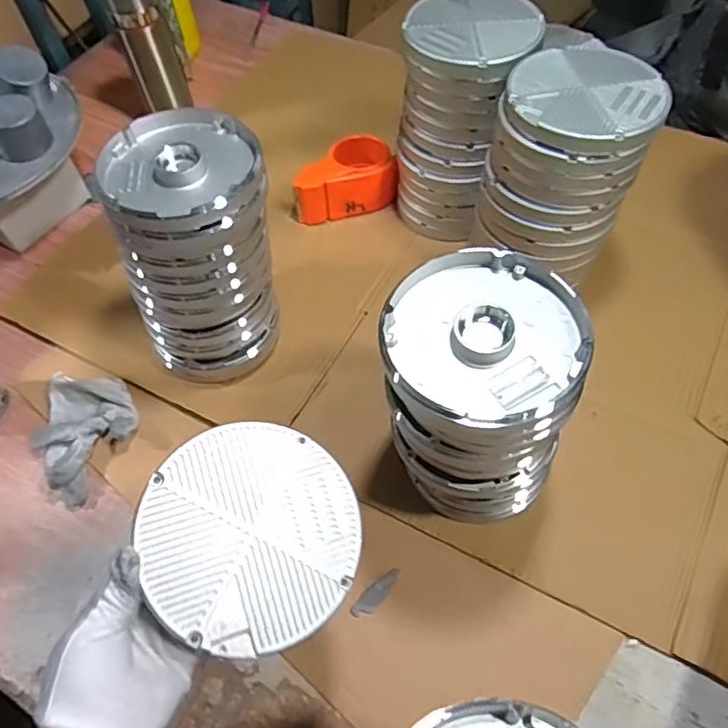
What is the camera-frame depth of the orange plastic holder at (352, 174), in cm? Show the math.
Edge pixels: (293, 180), (397, 180)
Real size parallel to the image plane ≈ 13.5 cm
Apparent size = 397 - 293 = 104 px
Focal length ≈ 600 px
Distance from the camera = focal length · real size / apparent size = 600 · 13.5 / 104 = 77.9 cm
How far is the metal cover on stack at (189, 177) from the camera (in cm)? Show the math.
Edge pixels: (93, 172), (265, 172)
Real size parallel to the image plane ≈ 15.0 cm
Apparent size = 265 - 93 = 172 px
Distance from the camera = focal length · real size / apparent size = 600 · 15.0 / 172 = 52.3 cm
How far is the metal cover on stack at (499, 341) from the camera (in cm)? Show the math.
Edge pixels: (378, 341), (593, 341)
Real size parallel to the image plane ≈ 14.8 cm
Apparent size = 593 - 378 = 215 px
Distance from the camera = focal length · real size / apparent size = 600 · 14.8 / 215 = 41.3 cm
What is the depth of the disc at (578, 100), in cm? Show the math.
Edge pixels: (504, 100), (672, 100)
Real size parallel to the image plane ≈ 14.9 cm
Apparent size = 672 - 504 = 168 px
Distance from the camera = focal length · real size / apparent size = 600 · 14.9 / 168 = 53.2 cm
